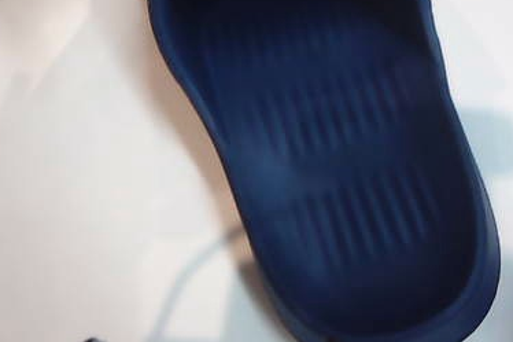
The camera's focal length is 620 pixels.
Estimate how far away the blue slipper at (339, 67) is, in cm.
23.8
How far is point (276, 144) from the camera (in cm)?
23.8
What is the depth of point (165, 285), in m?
0.252
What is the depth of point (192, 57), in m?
0.250
